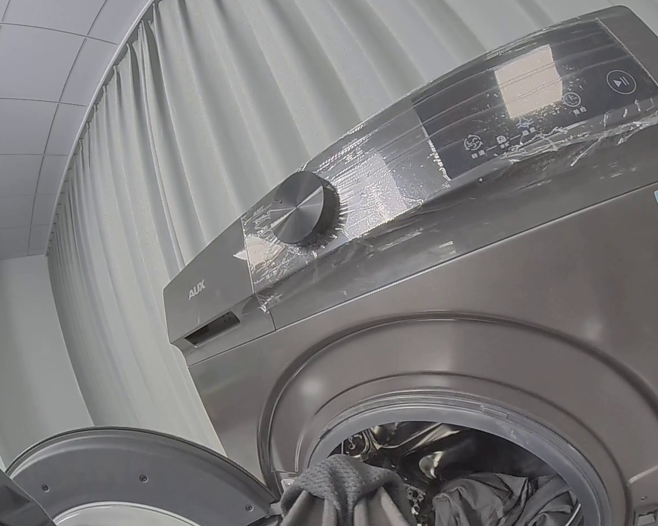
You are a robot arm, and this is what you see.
If I'm looking through this camera, how far away is the point at 452,220, in cm? Return JSON.
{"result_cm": 18.1}
Give me the range from the camera to the point at 257,317. Give it in cm. Return JSON.
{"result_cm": 28.5}
Estimate how far from the lens the point at 96,254 is. Give it in cm. Return JSON.
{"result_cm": 199.2}
Range to the point at 447,372, in cm? Return JSON.
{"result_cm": 19.8}
Report the point-to-point distance between the point at 371,184 and the point at 141,341. Give it in cm. Return JSON.
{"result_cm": 182.6}
